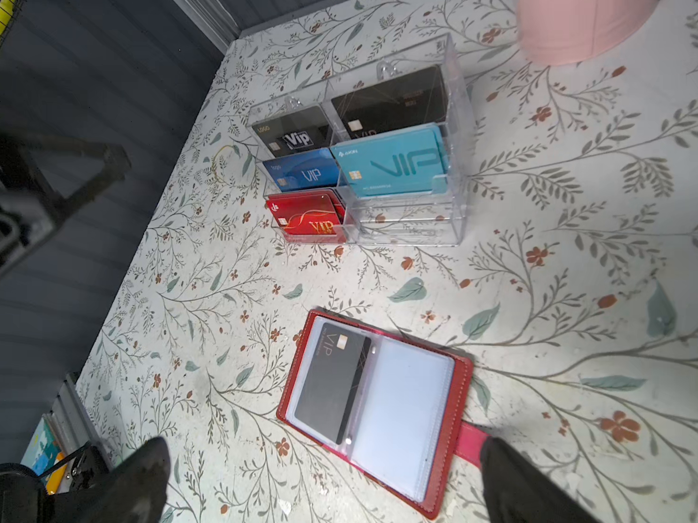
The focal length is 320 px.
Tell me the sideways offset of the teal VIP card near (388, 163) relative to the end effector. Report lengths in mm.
53 mm right

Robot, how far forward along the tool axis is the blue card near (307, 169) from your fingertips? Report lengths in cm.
25.3 cm

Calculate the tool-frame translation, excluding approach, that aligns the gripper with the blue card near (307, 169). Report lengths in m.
0.015 m left, then 0.036 m up

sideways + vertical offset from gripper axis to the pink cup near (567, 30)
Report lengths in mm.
181 mm right, then 133 mm up

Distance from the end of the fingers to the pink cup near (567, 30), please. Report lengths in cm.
31.4 cm

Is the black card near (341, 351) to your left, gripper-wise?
No

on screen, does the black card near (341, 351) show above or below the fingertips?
Above

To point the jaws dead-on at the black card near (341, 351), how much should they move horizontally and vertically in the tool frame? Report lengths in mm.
16 mm right, then 98 mm down

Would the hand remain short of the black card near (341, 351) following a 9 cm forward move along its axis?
Yes

